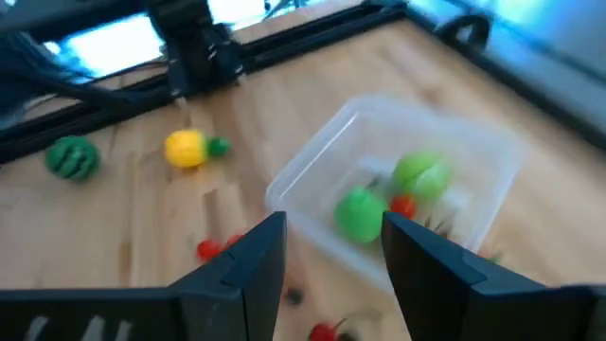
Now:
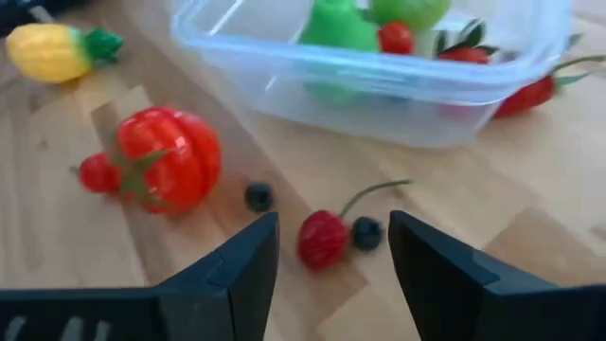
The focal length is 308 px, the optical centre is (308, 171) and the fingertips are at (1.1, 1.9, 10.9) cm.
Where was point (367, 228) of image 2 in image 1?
[349, 339]
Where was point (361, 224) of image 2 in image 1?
[345, 337]
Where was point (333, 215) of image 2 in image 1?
[329, 328]
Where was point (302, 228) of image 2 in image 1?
[311, 333]
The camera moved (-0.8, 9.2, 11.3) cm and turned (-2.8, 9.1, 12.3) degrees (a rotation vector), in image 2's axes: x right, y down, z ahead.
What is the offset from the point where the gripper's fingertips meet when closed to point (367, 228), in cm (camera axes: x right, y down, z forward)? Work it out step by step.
Match in image 1: (349, 339)
Lens distortion: small
With the camera's turn undone = (349, 339) rotated by (2.8, -9.1, -12.3) degrees = (332, 311)
Parallax in y = 311 - 228 = 83 px
Pixels from centre = 311 - 171 = 140 px
Depth = (focal length · move down - pixels from centre · move ahead) / parallax = (308 · 9.2 - 140 · 11.3) / 83 = (2833.6 - 1582) / 83 = 1251.6 / 83 = 15.1 cm
Right of the camera = (x - centre x) · depth / focal length = (367 - 308) · 15.1 / 308 = 2.9 cm
Down from the camera = (y - centre y) · depth / focal length = (228 - 171) · 15.1 / 308 = 2.8 cm
From the fingertips = (right, down, depth) - fingertips = (2.9, 2.8, 15.1) - (1.1, 1.9, 10.9) = (1.8, 0.9, 4.2) cm
Between the fingers? no
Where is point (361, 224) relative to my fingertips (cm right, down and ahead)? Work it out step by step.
Match in image 1: (345, 337)
Lens distortion: small
With the camera's turn undone = (345, 337) rotated by (2.8, -9.1, -12.3) degrees = (328, 310)
Parallax in y = 310 - 224 = 86 px
Pixels from centre = 310 - 171 = 139 px
Depth = (focal length · move down - pixels from centre · move ahead) / parallax = (308 · 9.2 - 139 · 11.3) / 86 = (2833.6 - 1570.7) / 86 = 1262.9 / 86 = 14.7 cm
Right of the camera = (x - centre x) · depth / focal length = (361 - 308) · 14.7 / 308 = 2.5 cm
Down from the camera = (y - centre y) · depth / focal length = (224 - 171) · 14.7 / 308 = 2.5 cm
From the fingertips = (right, down, depth) - fingertips = (2.5, 2.5, 14.7) - (1.1, 1.9, 10.9) = (1.4, 0.6, 3.8) cm
Between the fingers? no
